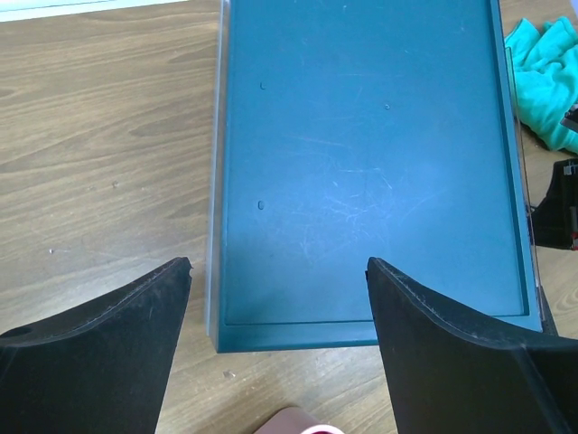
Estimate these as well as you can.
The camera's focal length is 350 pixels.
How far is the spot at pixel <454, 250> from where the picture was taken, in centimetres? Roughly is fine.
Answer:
25 centimetres
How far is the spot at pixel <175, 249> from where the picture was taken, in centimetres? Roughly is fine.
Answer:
35 centimetres
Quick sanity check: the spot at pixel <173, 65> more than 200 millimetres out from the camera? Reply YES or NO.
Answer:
YES
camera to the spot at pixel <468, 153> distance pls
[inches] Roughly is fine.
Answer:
11 inches
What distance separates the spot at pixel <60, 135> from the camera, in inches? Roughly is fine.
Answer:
13 inches
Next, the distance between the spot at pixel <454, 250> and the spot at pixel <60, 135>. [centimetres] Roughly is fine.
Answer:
36 centimetres
